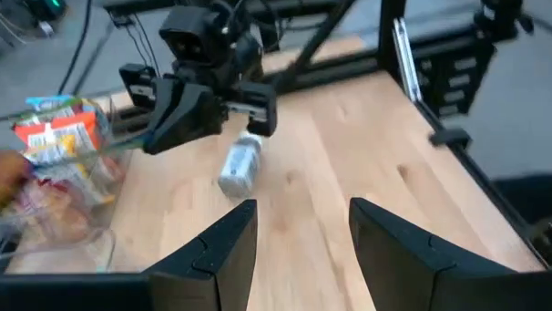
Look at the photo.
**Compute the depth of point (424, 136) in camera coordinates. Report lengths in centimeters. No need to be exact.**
49 centimeters

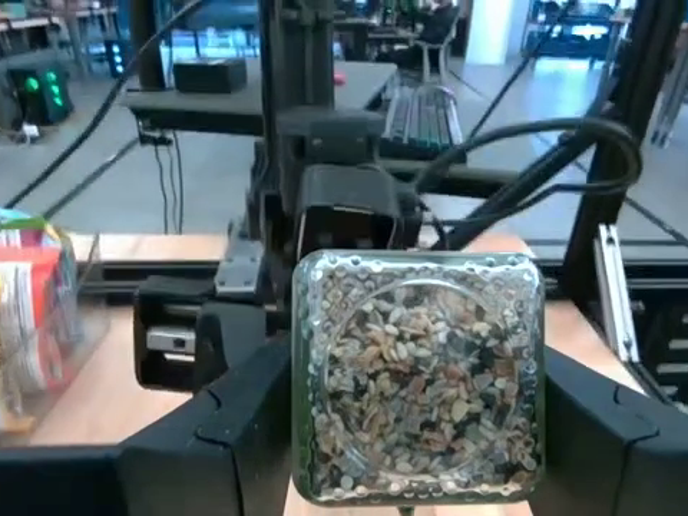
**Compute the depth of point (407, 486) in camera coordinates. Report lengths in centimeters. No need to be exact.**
7 centimeters

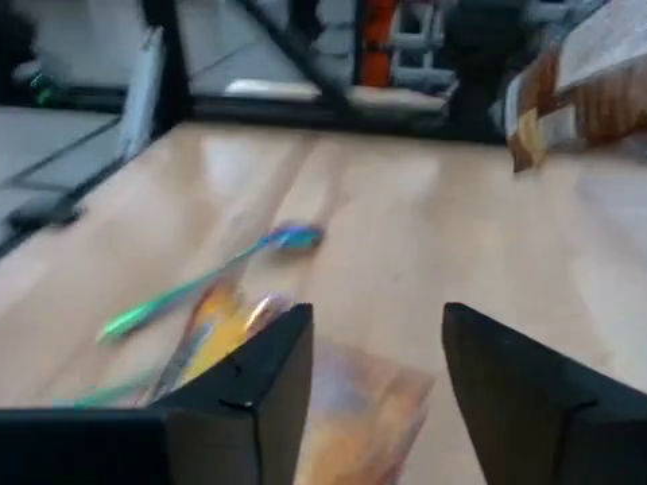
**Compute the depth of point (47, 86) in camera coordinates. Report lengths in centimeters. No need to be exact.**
61 centimeters

